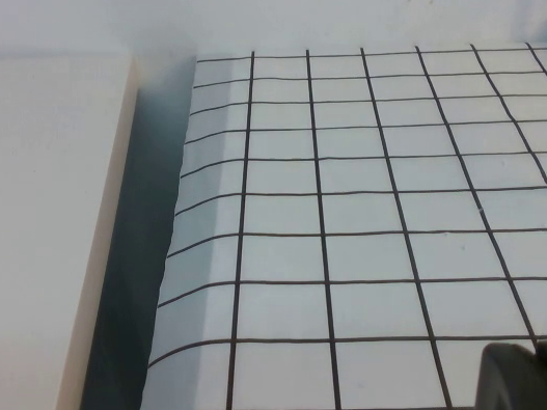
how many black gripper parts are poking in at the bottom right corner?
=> there's one dark piece showing in that corner.
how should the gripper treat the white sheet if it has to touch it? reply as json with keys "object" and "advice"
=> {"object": "white sheet", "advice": "touch it lightly and avoid dragging the fingers so the surface doesn't get scuffed"}
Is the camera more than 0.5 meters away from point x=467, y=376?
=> no
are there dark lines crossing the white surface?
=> yes, there are
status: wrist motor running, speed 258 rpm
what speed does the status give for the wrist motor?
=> 258 rpm
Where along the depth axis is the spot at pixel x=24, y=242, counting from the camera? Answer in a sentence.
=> The spot at pixel x=24, y=242 sits 0.395 meters from the camera.
